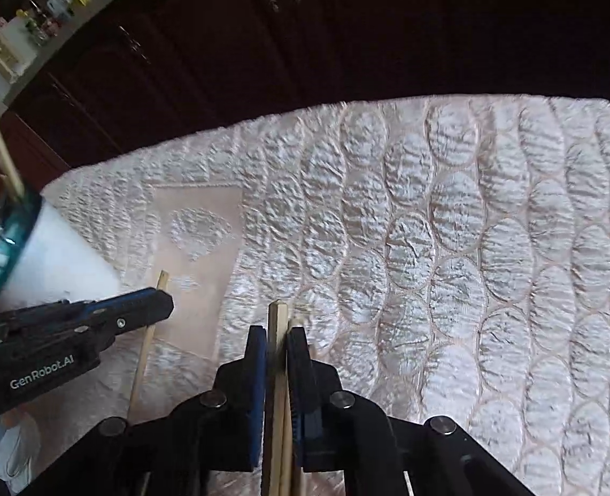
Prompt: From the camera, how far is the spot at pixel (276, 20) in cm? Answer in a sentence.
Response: The spot at pixel (276, 20) appears at a camera distance of 61.5 centimetres.

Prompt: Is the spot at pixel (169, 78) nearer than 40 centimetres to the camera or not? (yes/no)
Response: no

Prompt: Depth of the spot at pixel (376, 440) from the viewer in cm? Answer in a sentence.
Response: The spot at pixel (376, 440) has a depth from the camera of 6.4 centimetres.

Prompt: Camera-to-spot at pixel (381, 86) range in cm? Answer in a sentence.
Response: In this image, the depth of the spot at pixel (381, 86) is roughly 73.3 centimetres.

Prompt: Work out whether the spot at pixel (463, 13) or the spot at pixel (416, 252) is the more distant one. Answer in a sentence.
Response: In this photo, of the spot at pixel (463, 13) and the spot at pixel (416, 252), the more distant one is the spot at pixel (463, 13).

